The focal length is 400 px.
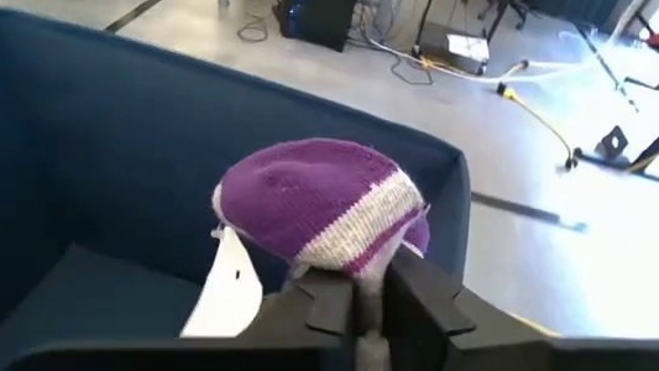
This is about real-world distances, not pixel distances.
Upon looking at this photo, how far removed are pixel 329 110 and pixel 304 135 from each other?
0.03 metres

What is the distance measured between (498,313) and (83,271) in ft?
1.53

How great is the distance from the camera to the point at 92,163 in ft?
1.22

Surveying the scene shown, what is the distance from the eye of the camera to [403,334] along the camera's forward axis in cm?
8.0

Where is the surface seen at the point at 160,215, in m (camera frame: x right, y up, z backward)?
(-0.167, -0.030, -0.395)

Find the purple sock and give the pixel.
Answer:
(314, 203)

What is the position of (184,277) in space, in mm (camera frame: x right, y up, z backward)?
(-159, -101, -438)

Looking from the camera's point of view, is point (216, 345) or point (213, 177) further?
point (213, 177)

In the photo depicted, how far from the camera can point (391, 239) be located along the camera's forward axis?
86mm

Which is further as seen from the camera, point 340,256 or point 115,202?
point 115,202

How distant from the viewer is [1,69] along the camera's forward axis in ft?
1.03

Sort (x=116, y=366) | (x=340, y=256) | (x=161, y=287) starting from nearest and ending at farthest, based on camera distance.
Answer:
(x=116, y=366) → (x=340, y=256) → (x=161, y=287)

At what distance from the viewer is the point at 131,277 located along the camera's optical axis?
42.8cm

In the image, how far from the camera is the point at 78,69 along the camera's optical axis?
31.7cm

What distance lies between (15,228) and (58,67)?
0.16m

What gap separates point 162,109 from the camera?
12.76 inches

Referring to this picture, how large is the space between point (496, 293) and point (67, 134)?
1416 mm

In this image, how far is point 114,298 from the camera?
1.337 feet
